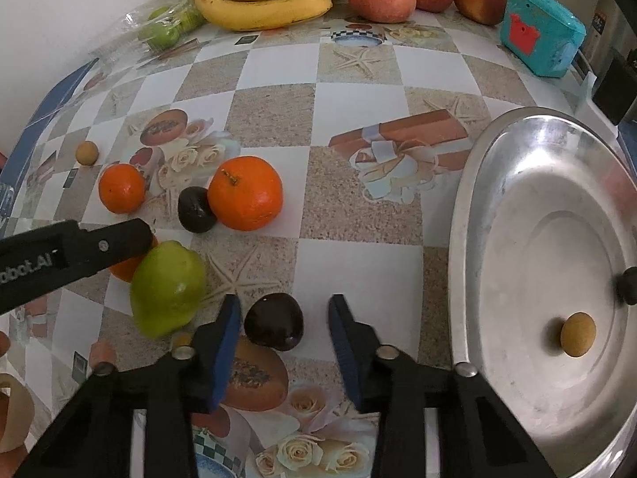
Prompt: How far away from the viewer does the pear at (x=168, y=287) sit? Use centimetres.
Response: 11.9 centimetres

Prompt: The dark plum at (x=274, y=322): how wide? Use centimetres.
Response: 2.6 centimetres

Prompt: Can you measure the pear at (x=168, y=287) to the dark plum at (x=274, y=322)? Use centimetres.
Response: 5.2 centimetres

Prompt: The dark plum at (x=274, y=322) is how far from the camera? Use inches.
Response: 4.5 inches

